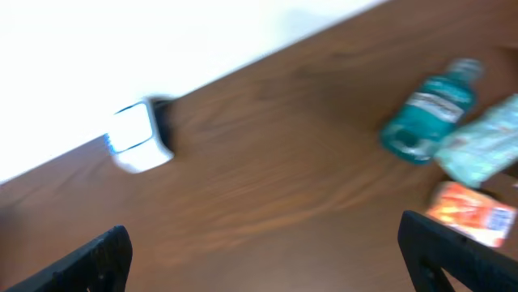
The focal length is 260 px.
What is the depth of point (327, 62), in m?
0.509
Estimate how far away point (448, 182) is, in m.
0.367
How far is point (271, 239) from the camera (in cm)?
42.1
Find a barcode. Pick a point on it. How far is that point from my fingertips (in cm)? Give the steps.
Where the fingertips would meet: at (256, 241), depth ≈ 9.5 cm
Barcode: at (500, 218), depth ≈ 31.4 cm
Forward = object depth − fingertip depth = 31.4 − 9.5 = 21.9 cm
Right of the fingertips ≈ 29.4 cm
Down from the fingertips ≈ 5.4 cm
Total distance = √(forward² + right² + down²) = √(21.9² + 29.4² + 5.4²) = 37.1 cm
